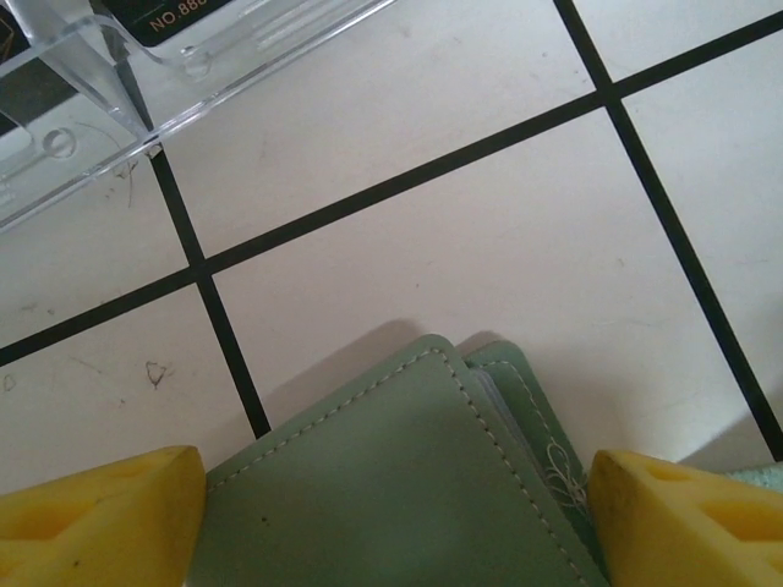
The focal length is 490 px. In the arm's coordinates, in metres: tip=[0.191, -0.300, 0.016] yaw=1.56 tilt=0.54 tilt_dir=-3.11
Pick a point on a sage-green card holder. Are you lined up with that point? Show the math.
Sage-green card holder: pixel (404, 488)
Going straight down, the gripper lands at: (396, 472)
Offset right in the image ≈ 0.002 m
Offset up in the image ≈ -0.003 m
Image right, in the arm's axes = (cos(yaw), sin(yaw)) = (cos(1.56), sin(1.56)) = (0.011, 1.000)
Image up, in the arm's axes = (-sin(yaw), cos(yaw)) = (-1.000, 0.011)
Move = offset right × image right + offset up × image up = 0.002 × (0.011, 1.000) + (-0.003) × (-1.000, 0.011) = (0.003, 0.002) m
Target = tip + move = (0.191, -0.300) + (0.003, 0.002) = (0.194, -0.298) m
Length of the move = √(0.003² + 0.002²) = 0.004 m
Lined up (within 0.02 m)? 0.004 < 0.02, so yes
